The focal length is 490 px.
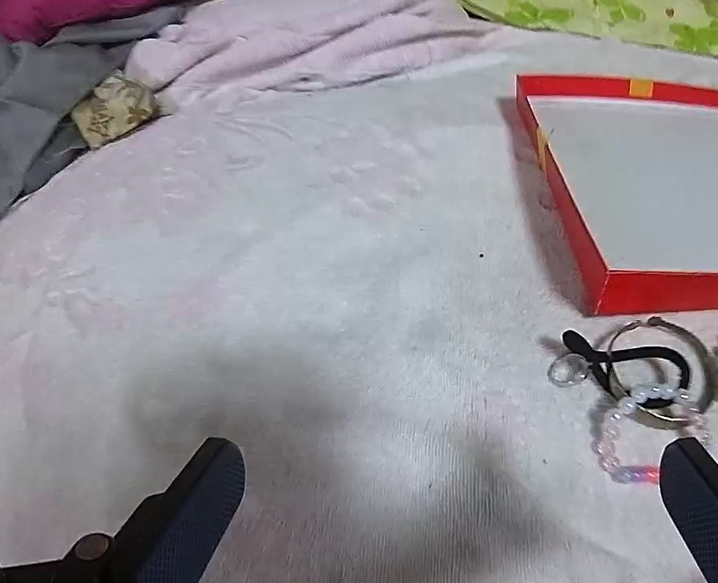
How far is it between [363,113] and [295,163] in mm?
94

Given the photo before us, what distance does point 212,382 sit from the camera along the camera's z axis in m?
0.244

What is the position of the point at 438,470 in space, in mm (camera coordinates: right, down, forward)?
(32, 76, 195)

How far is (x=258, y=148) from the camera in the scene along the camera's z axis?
417 millimetres

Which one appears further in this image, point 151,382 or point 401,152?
point 401,152

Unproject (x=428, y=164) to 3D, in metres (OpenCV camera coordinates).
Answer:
(0.051, -0.096, 0.358)

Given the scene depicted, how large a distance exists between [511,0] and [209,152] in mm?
552

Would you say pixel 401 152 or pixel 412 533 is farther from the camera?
pixel 401 152

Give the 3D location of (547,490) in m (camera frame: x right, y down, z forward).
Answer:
(0.076, 0.084, 0.181)

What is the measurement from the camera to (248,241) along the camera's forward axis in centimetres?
32.0

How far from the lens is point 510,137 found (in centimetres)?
37.3

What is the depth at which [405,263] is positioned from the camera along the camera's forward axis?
0.934ft

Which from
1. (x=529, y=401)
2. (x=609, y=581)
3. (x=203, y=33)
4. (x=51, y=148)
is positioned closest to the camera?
(x=609, y=581)

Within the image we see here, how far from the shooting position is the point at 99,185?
0.433m

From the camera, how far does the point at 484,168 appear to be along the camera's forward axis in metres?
0.346

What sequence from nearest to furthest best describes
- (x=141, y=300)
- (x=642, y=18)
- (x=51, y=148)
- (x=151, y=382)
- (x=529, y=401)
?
(x=529, y=401) < (x=151, y=382) < (x=141, y=300) < (x=51, y=148) < (x=642, y=18)

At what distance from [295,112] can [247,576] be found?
1.361 ft

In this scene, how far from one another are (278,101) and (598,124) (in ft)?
1.092

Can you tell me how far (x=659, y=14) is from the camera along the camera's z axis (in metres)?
0.617

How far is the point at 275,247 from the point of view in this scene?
0.310m

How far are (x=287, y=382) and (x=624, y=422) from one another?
16.3cm

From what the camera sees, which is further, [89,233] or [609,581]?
[89,233]

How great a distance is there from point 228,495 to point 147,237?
289 mm
